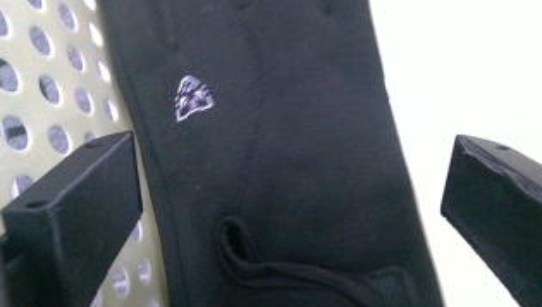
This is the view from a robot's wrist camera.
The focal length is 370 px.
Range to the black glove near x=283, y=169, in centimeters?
Relative to the camera, the black glove near x=283, y=169 sits at a depth of 11.9 centimeters.
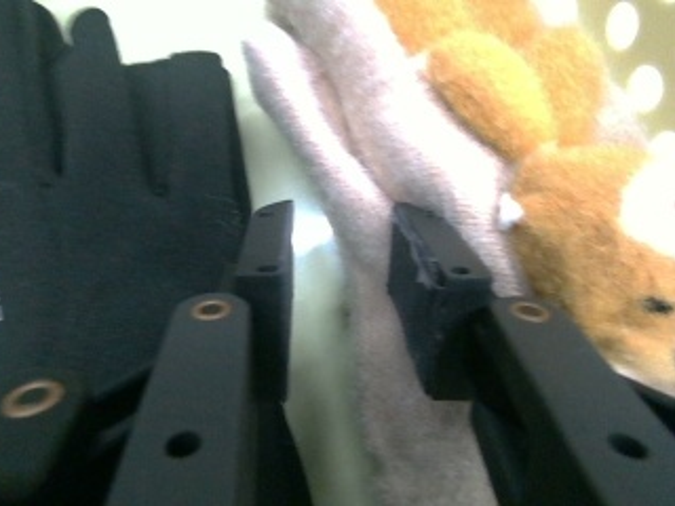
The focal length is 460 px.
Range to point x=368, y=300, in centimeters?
Relative to the camera, point x=368, y=300 sits at a depth of 9.7 centimeters.
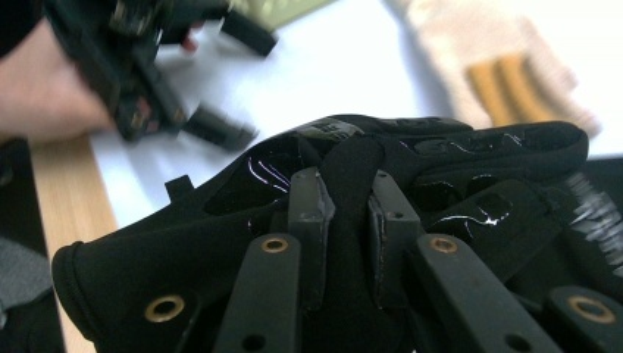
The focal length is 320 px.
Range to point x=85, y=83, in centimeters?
Relative to the camera, point x=85, y=83 sits at a depth of 19.7 centimeters.
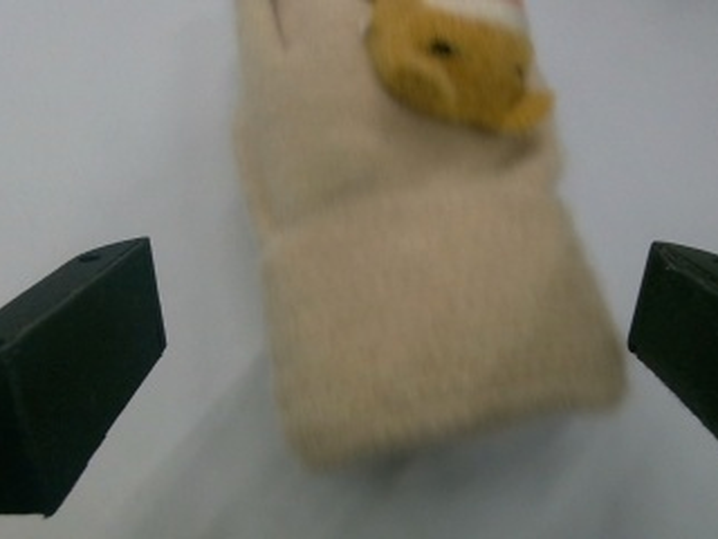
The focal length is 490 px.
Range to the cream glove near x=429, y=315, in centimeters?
Relative to the camera, the cream glove near x=429, y=315 sits at a depth of 10.0 centimeters.
